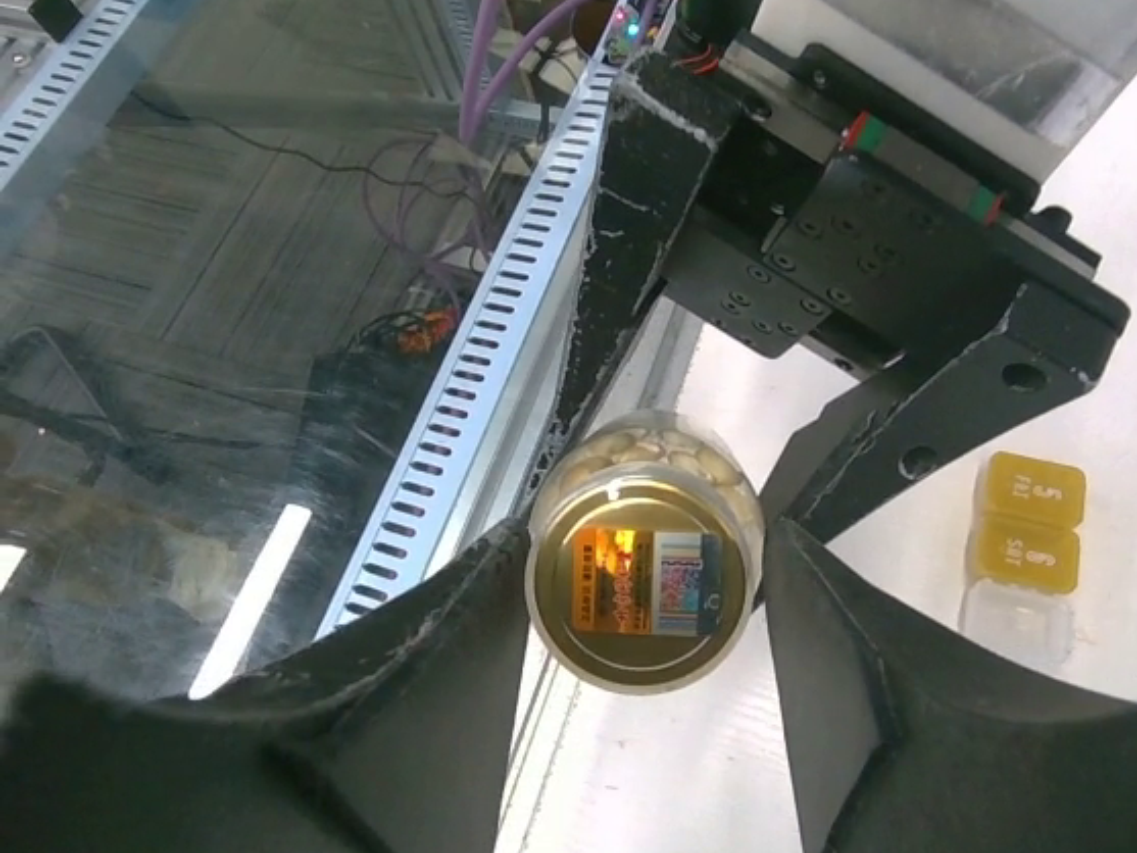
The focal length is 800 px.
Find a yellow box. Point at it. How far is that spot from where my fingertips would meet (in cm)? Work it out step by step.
Where the fingertips would meet: at (648, 539), depth ≈ 14.9 cm
Yellow box: at (1013, 552), depth ≈ 33.4 cm
Forward = object depth - fingertip depth = 33.4 - 14.9 = 18.5 cm
Right of the fingertips ≈ 15.2 cm
Down from the fingertips ≈ 2.8 cm
Distance = sqrt(forward^2 + right^2 + down^2) = sqrt(18.5^2 + 15.2^2 + 2.8^2) = 24.1 cm
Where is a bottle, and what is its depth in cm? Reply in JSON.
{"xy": [646, 521], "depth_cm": 14.0}
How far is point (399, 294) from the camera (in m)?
0.45
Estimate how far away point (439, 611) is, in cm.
9.7
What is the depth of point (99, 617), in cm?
38.5
